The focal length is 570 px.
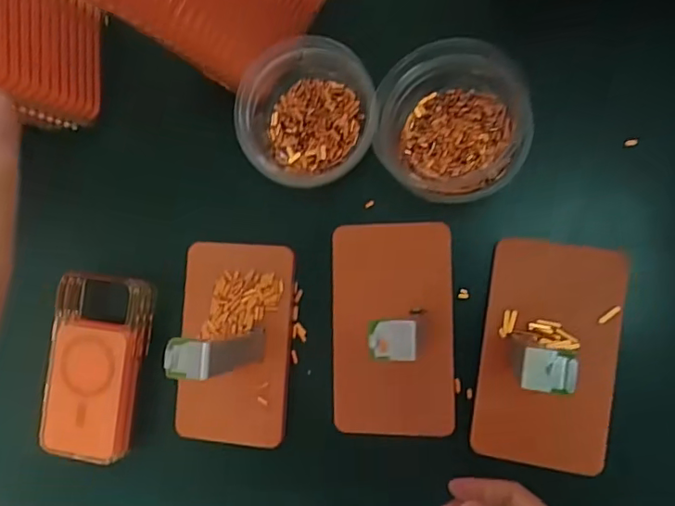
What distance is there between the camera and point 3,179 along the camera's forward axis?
7.68 inches

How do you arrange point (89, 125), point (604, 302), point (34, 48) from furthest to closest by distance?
point (89, 125) > point (34, 48) > point (604, 302)

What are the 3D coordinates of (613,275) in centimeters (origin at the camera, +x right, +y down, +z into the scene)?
(21.0, 1.7, 43.1)

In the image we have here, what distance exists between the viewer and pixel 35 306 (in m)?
0.512

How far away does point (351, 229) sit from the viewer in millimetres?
478

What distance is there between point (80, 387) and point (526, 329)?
38.2 cm

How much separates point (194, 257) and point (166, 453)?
0.595ft

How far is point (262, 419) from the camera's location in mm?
479

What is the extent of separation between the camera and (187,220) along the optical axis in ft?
1.867

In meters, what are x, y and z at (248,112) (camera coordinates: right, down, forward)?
(-0.072, -0.114, 0.458)

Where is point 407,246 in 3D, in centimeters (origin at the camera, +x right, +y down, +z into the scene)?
(5.8, -0.5, 47.0)

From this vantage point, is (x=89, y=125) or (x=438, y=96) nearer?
(x=438, y=96)

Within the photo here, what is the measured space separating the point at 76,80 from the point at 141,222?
0.142 metres

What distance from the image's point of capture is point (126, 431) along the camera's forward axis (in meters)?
0.502

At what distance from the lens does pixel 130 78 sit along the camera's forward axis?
1.774 feet

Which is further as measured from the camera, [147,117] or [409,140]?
[147,117]

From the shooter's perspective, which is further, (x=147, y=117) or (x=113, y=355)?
(x=147, y=117)

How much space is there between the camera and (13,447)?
493 millimetres

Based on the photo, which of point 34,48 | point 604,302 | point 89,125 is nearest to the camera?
point 604,302

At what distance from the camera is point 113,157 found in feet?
1.793

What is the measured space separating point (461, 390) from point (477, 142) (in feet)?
0.657

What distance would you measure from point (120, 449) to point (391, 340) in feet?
0.952

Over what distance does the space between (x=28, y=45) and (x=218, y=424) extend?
1.181 feet
